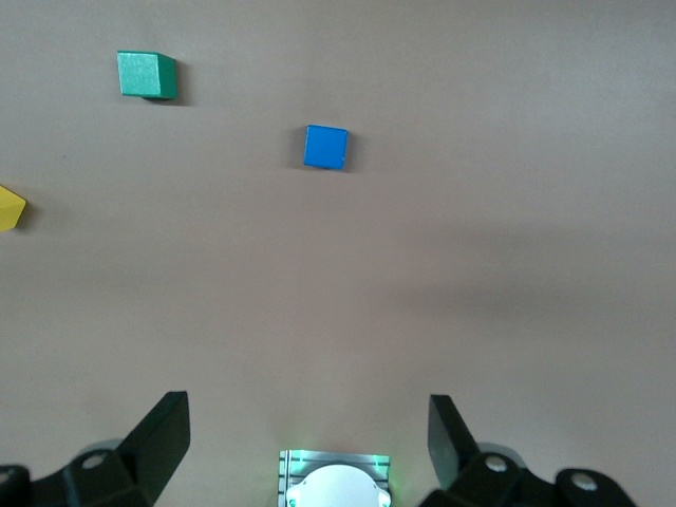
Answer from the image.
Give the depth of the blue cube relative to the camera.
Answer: 0.510 m
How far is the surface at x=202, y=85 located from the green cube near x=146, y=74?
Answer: 0.071 m
